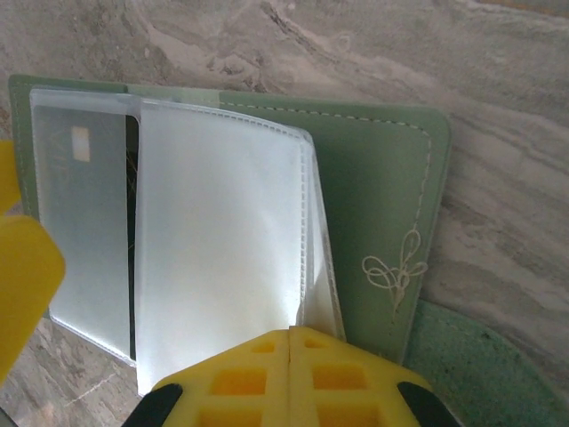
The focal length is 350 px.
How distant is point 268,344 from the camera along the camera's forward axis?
8.1 centimetres

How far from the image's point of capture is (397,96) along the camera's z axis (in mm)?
76

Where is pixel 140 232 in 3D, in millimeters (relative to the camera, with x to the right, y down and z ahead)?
(-46, 6, 109)

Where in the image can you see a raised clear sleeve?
[222,249]

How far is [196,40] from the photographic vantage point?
101 millimetres

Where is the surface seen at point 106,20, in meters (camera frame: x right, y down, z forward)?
(-0.062, -0.067, 0.119)

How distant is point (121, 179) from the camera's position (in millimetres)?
109

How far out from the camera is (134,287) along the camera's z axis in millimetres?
115

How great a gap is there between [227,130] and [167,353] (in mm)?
76

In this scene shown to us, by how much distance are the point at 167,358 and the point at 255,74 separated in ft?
0.305

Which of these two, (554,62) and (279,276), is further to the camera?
(279,276)

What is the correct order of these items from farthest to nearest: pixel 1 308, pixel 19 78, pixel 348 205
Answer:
pixel 19 78 → pixel 348 205 → pixel 1 308

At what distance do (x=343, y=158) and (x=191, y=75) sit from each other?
0.182 feet

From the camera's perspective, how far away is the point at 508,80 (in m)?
0.066

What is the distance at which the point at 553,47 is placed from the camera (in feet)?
0.202

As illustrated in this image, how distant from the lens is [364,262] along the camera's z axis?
82mm

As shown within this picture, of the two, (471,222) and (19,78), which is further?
(19,78)

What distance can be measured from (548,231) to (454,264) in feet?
0.059
